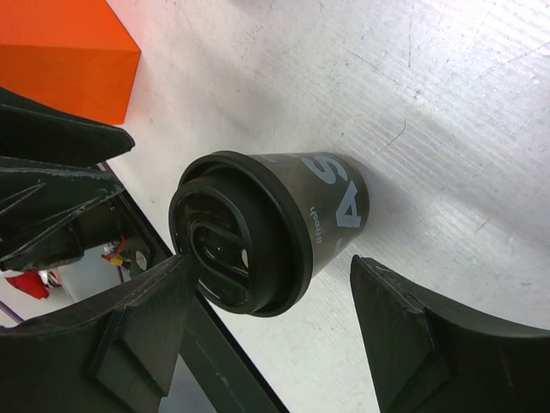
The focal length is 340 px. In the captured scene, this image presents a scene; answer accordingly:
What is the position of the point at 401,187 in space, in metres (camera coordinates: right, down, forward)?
(0.079, -0.011, 0.207)

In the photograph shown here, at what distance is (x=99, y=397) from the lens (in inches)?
2.76

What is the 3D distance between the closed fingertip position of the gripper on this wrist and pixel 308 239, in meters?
0.019

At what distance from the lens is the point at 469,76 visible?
0.554 feet

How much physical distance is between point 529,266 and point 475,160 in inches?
2.37

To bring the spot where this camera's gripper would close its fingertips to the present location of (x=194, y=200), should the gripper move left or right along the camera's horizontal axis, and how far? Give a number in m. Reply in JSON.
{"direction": "left", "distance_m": 0.035}

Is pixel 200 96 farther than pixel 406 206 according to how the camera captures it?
Yes

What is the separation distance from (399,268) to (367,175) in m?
0.065

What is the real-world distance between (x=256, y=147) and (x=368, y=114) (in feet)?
0.343

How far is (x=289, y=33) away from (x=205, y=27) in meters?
0.094

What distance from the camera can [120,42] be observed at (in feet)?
1.168

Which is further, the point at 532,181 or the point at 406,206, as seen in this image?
the point at 406,206

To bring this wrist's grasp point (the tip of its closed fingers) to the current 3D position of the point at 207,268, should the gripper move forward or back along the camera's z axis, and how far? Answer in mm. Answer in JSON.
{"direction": "forward", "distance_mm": 22}

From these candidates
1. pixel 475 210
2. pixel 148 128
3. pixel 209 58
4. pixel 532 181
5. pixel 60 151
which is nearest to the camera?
pixel 532 181

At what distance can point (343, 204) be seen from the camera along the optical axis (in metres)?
0.189

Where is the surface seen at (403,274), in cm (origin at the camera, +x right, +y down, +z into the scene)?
(8.5, 4.5, 22.1)

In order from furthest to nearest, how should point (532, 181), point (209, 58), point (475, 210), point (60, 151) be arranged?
point (209, 58) → point (60, 151) → point (475, 210) → point (532, 181)

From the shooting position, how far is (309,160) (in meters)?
0.191

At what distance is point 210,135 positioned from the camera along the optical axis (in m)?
0.322

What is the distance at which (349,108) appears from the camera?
0.218 m

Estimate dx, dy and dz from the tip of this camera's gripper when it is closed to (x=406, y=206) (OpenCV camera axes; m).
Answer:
(0.085, -0.018, 0.059)

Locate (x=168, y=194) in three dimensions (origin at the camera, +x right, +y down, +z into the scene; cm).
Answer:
(-12.5, -1.2, 40.4)

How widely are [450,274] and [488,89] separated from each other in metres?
0.103

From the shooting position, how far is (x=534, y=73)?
0.151 m

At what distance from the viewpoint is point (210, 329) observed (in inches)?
16.31

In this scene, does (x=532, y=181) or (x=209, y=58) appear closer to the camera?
(x=532, y=181)

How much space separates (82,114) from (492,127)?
399 mm
